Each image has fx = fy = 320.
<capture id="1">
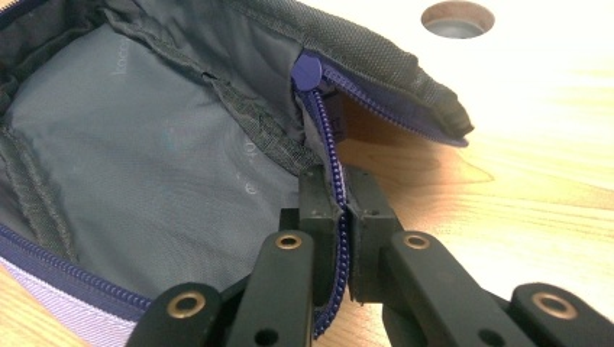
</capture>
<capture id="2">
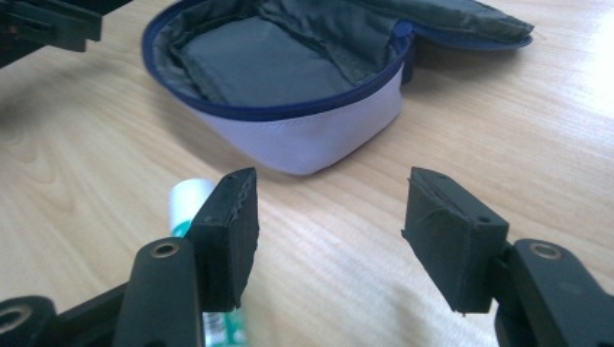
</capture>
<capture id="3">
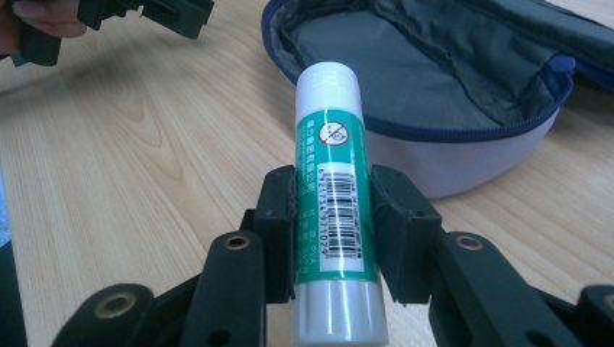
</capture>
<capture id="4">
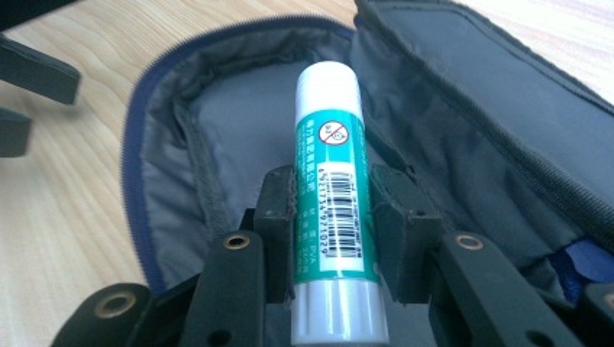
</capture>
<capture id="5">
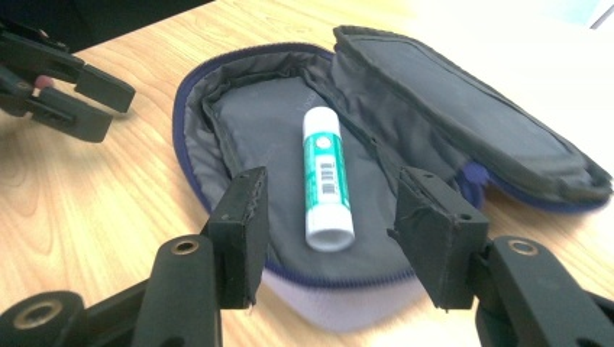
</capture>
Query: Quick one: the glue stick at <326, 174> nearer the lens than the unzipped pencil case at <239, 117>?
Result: Yes
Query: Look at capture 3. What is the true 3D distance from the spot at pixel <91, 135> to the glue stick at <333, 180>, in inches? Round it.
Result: 9 in
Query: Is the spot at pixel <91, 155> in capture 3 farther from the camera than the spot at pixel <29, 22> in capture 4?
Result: No
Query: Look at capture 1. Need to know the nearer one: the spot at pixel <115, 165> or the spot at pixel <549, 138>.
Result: The spot at pixel <115, 165>
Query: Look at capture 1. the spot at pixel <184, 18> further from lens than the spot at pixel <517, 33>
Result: No
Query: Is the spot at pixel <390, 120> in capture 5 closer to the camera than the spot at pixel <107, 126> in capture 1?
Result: No
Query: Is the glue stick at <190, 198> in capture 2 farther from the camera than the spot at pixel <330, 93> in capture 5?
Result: No
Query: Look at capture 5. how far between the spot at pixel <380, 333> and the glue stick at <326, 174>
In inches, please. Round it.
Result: 3 in
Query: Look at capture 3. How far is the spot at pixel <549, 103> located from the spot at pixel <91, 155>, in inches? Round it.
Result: 11 in
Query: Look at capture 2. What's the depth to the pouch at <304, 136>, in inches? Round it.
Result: 6 in
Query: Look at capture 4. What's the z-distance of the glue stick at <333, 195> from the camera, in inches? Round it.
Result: 3 in
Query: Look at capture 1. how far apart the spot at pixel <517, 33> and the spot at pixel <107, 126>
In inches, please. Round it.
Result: 10 in
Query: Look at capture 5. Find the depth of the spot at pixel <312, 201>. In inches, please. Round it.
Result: 7 in
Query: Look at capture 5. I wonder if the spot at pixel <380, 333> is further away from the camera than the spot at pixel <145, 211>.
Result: No
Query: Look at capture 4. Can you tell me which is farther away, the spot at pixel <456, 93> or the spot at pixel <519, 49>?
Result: The spot at pixel <519, 49>
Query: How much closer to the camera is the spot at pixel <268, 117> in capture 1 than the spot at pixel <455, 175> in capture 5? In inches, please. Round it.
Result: 2 in
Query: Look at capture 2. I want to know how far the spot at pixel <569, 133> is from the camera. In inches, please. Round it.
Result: 6 in
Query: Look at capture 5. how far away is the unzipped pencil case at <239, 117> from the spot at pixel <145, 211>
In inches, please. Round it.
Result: 4 in
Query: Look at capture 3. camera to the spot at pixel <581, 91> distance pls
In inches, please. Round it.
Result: 8 in
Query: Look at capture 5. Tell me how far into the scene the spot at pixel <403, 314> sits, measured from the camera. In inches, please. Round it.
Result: 6 in
